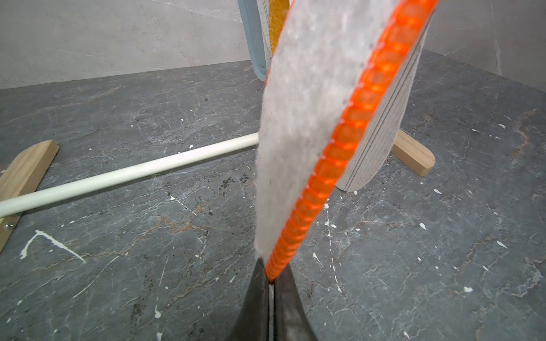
A string stretched from the spot at pixel (415, 105) to the spot at pixel (107, 28) would measure 23.8 inches.
Of the spot at pixel (56, 41) and the spot at pixel (149, 133), the one in front from the camera's view is the spot at pixel (149, 133).
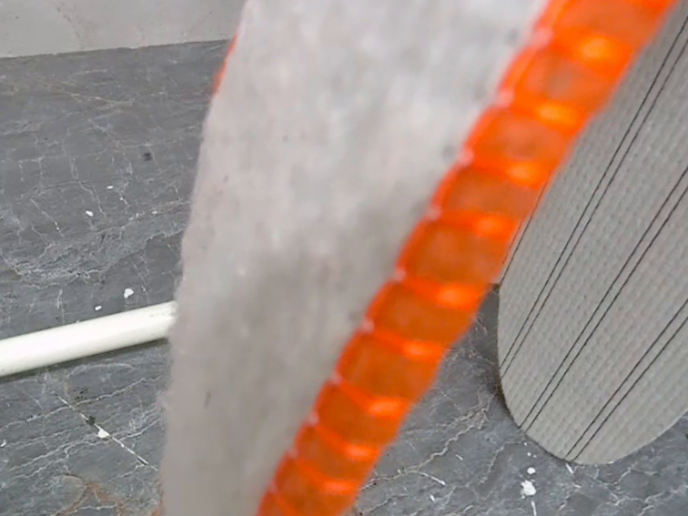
A string stretched from the spot at pixel (79, 248) to the spot at pixel (671, 233) would measure 9.7 inches.
Of the spot at pixel (116, 480) and the spot at pixel (79, 248), the one in front from the camera's view is the spot at pixel (116, 480).
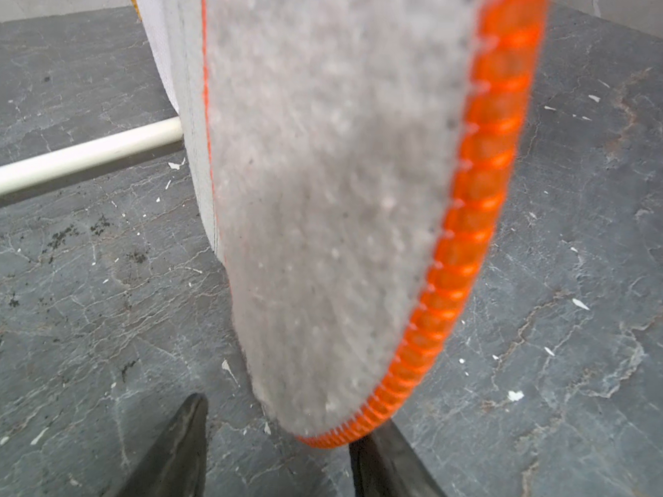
A string stretched from the spot at pixel (90, 162) to the spot at pixel (628, 375) would measure 10.4 inches.
Of the spot at pixel (577, 107) and the spot at pixel (90, 162), the one in front from the camera's view is the spot at pixel (90, 162).
